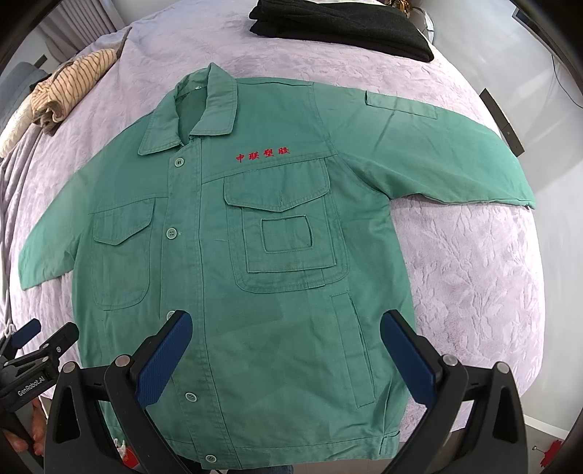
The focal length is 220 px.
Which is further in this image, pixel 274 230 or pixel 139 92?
pixel 139 92

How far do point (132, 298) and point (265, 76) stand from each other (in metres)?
0.363

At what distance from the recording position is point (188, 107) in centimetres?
26.8

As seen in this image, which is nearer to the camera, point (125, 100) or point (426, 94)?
point (426, 94)

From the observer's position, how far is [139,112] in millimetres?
281

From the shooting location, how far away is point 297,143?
242mm

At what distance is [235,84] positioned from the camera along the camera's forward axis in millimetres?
258

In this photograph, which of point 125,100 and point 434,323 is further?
point 125,100

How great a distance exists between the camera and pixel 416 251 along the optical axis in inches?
8.29

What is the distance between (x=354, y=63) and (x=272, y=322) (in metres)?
0.407

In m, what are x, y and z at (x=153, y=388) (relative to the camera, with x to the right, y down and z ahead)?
(-0.050, 0.053, 0.062)

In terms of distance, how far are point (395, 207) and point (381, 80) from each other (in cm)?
22.5

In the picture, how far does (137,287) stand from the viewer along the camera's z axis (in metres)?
0.222

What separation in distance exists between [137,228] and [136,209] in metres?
0.028

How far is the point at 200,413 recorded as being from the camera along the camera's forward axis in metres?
0.184

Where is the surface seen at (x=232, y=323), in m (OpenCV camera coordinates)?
(-0.051, 0.072, 0.205)

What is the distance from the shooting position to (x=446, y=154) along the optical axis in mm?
218
